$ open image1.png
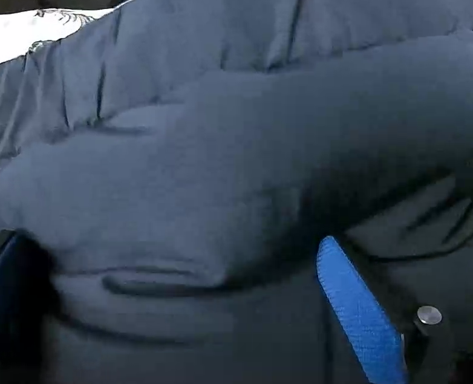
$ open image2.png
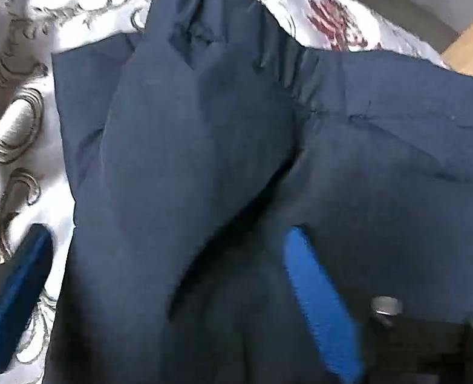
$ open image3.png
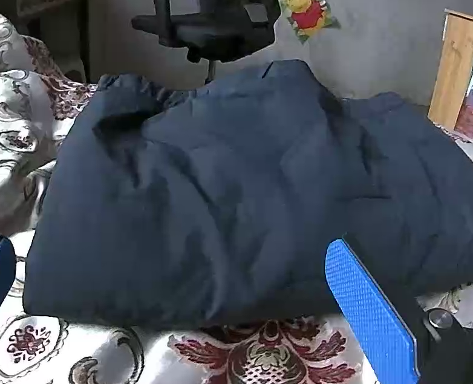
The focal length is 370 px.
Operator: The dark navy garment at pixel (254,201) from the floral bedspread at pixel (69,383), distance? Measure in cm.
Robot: 19.4cm
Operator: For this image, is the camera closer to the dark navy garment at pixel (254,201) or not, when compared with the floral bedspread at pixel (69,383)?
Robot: no
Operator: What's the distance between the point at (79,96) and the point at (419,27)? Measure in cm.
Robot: 235.4cm
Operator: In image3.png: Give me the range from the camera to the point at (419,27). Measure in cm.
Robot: 214.0cm
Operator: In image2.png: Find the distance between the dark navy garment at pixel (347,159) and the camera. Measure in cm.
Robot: 17.1cm
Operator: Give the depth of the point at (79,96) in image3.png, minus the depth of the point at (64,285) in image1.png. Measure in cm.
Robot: 54.2cm
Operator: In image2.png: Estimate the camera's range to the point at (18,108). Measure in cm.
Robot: 21.4cm
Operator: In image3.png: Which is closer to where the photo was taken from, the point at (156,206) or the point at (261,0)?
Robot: the point at (156,206)
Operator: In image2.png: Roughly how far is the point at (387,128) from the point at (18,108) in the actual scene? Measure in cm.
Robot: 23.0cm
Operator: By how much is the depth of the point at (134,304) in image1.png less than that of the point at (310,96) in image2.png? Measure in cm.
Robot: 8.3cm
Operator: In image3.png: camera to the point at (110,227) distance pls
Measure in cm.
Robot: 25.5cm
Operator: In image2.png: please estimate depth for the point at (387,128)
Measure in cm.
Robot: 18.4cm
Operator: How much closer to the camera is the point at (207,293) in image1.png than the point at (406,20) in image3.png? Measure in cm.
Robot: 199.7cm
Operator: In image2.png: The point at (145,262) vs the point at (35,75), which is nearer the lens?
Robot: the point at (145,262)
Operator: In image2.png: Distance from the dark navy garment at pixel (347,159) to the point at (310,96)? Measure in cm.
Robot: 4.2cm
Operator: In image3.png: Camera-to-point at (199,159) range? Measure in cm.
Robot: 31.6cm
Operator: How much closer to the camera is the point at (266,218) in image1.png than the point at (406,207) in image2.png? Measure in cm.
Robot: 6.5cm
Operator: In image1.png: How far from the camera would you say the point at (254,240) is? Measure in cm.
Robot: 10.7cm
